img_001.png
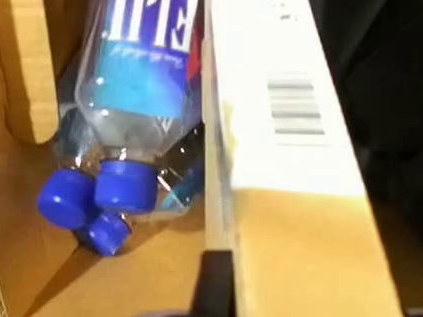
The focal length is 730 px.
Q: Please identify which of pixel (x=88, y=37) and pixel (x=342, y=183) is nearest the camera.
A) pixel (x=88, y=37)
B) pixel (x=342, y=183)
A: B
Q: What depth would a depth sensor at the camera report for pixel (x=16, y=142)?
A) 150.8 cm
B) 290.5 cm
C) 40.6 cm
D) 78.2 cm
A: C
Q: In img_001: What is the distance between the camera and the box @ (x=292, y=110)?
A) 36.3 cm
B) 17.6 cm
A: B
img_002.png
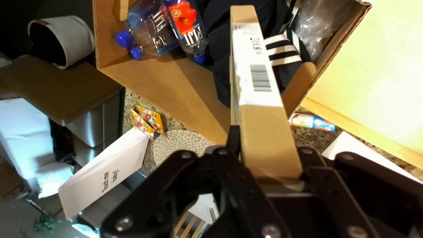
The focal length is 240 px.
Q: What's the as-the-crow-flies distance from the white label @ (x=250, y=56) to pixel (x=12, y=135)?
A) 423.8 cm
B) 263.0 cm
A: B
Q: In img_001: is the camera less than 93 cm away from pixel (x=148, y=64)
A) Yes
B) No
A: A
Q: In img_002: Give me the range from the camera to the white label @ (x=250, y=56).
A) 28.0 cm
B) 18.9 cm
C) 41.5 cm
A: B
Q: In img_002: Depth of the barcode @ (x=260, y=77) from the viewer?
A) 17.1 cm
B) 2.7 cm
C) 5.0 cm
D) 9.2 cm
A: A
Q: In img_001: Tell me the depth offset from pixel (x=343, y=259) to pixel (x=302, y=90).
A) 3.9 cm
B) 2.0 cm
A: A
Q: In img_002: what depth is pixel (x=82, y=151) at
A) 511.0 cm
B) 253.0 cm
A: B
